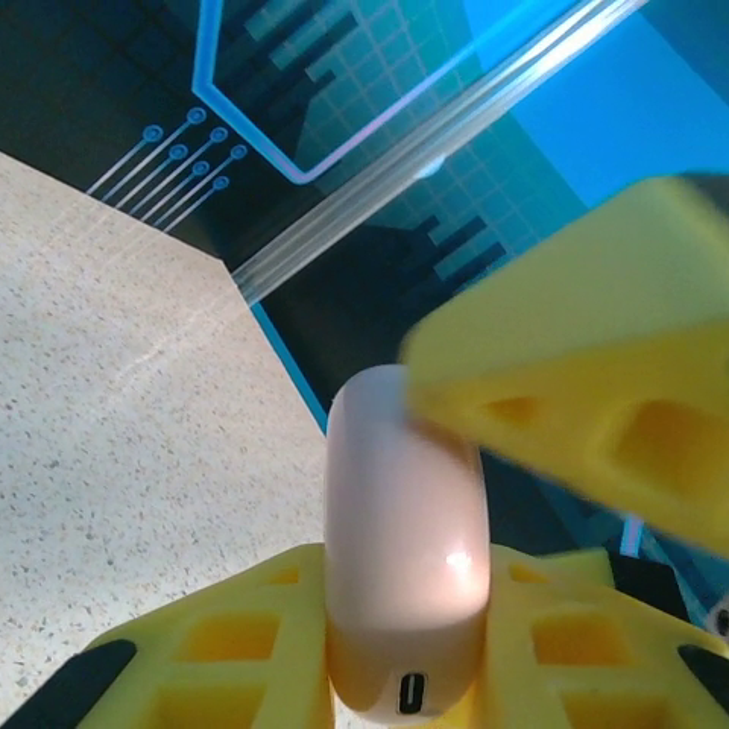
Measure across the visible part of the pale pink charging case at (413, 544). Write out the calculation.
Physical size ≈ 1.9 cm
Opposite edges: (325, 544), (489, 544)
Size in pixels = 489 - 325 = 164 px
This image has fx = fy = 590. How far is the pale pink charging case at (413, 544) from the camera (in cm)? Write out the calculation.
Depth = focal length * physical size / size in pixels = 590 * 1.9 / 164 = 6.8 cm
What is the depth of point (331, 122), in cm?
65.4
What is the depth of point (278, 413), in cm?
61.8
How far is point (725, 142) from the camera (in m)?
0.669
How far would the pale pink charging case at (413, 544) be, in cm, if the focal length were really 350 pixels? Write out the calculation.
Depth = focal length * physical size / size in pixels = 350 * 1.9 / 164 = 4.1 cm
